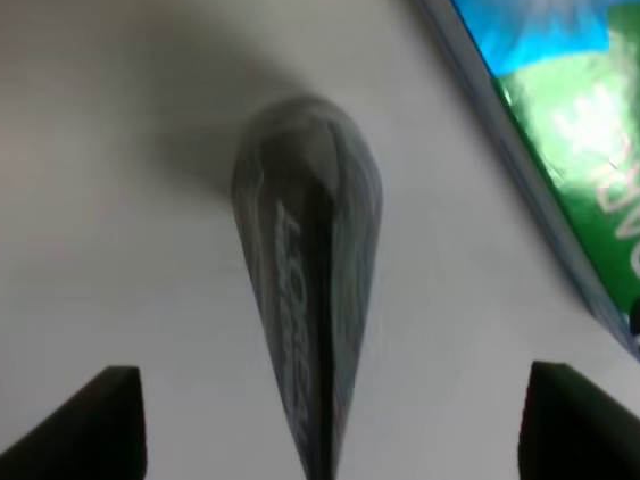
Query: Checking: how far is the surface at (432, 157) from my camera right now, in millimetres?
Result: 246 mm from the camera.
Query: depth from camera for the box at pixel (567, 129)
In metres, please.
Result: That's 0.204 m.
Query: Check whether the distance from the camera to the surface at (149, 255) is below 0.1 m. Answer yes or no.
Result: No
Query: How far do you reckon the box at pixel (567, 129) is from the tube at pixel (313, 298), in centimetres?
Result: I get 11.4 cm.
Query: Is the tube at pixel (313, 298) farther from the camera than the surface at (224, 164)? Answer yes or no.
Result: No
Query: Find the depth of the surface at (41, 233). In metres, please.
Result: The camera is 0.249 m from the surface at (41, 233).
